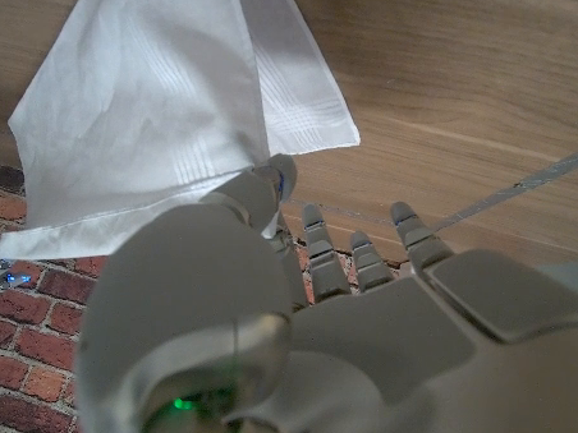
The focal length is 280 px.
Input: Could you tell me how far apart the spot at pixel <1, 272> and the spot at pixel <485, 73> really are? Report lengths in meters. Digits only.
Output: 0.528
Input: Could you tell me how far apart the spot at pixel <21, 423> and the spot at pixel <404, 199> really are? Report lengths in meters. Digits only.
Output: 0.923
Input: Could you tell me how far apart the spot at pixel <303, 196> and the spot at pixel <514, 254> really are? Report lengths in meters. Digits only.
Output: 0.357
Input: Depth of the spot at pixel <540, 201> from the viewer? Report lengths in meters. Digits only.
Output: 0.301
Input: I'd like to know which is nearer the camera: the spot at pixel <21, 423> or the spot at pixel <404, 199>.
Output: spot at pixel <404, 199>
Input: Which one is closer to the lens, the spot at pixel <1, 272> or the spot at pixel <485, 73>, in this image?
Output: spot at pixel <485, 73>
